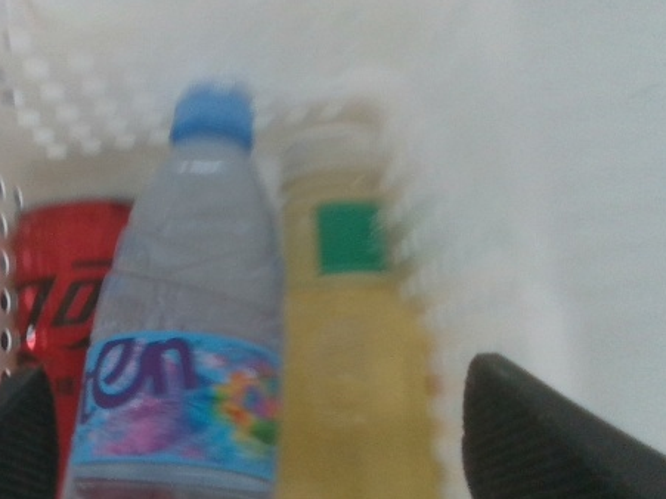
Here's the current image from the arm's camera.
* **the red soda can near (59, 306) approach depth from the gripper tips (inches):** 6
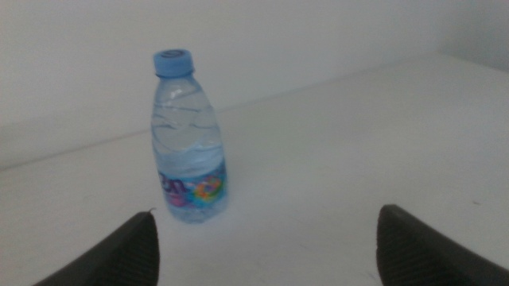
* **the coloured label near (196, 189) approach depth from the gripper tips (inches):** 8
